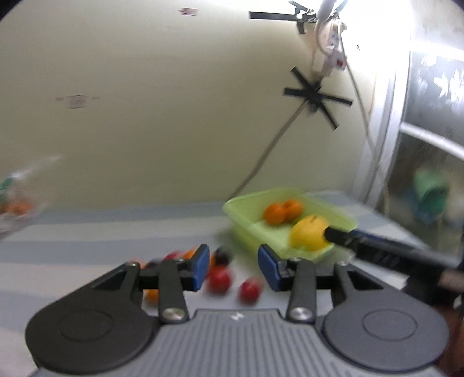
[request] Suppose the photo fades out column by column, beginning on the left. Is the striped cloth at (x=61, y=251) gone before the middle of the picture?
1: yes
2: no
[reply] 1: yes
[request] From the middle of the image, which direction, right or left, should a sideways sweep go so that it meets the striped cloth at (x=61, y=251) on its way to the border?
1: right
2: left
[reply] 2: left
